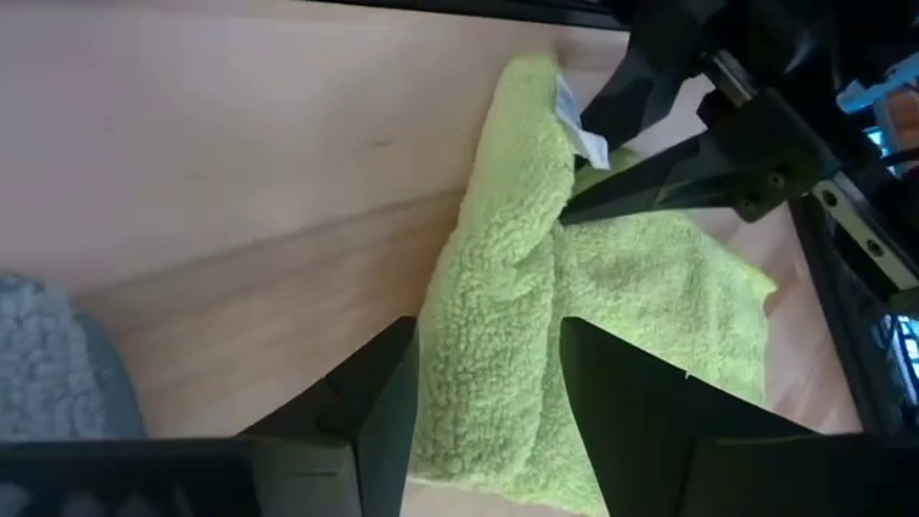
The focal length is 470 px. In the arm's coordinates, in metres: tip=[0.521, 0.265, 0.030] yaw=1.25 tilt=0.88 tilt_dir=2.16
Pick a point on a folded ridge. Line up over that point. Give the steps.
Folded ridge: at (501, 287)
Where the gripper would land: (446, 346)
Gap right in the image ≈ 0.016 m
Gap up in the image ≈ 0.018 m
Image right, in the arm's axes = (cos(yaw), sin(yaw)) = (cos(1.25), sin(1.25)) = (0.315, 0.949)
Image up, in the arm's axes = (-sin(yaw), cos(yaw)) = (-0.949, 0.315)
Move = gap right × image right + gap up × image up = 0.016 × (0.315, 0.949) + 0.018 × (-0.949, 0.315) = (-0.012, 0.021) m
Goal = tip + move = (0.521, 0.265) + (-0.012, 0.021) = (0.509, 0.286) m
Distance to move = √((-0.012)² + 0.021²) = 0.024 m
Lined up before moving (within 0.02 m)? 0.024 ≥ 0.02, so no
